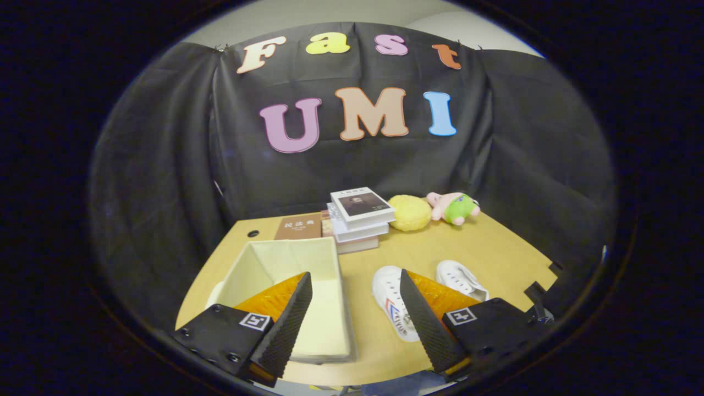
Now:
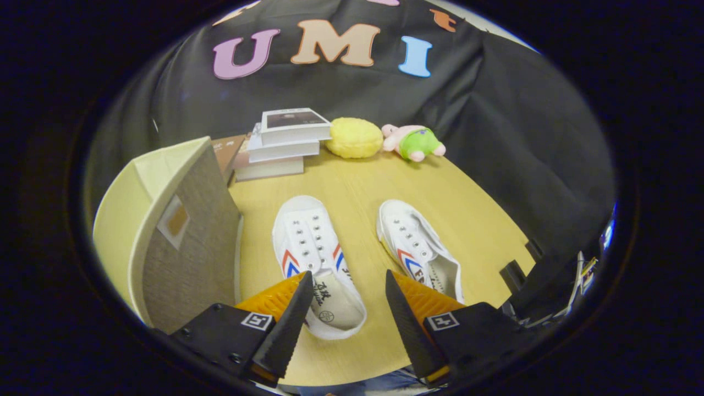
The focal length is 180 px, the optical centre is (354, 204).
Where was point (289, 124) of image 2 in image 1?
[364, 211]
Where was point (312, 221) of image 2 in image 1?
[398, 280]
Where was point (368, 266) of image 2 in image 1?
hidden
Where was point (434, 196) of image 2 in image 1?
[475, 251]
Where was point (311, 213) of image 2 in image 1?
[396, 276]
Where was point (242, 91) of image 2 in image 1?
[303, 169]
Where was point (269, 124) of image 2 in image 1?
[347, 211]
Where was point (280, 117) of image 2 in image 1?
[350, 202]
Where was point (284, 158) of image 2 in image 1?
[364, 237]
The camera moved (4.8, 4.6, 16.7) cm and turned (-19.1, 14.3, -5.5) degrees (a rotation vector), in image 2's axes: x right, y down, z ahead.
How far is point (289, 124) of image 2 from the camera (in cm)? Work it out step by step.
Same point in image 1: (364, 211)
Lens distortion: too large to triangulate
Depth by eye ~ 36.9 cm
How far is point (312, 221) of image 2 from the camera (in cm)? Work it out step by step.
Same point in image 1: (398, 280)
Lens distortion: too large to triangulate
Depth by eye ~ 24.7 cm
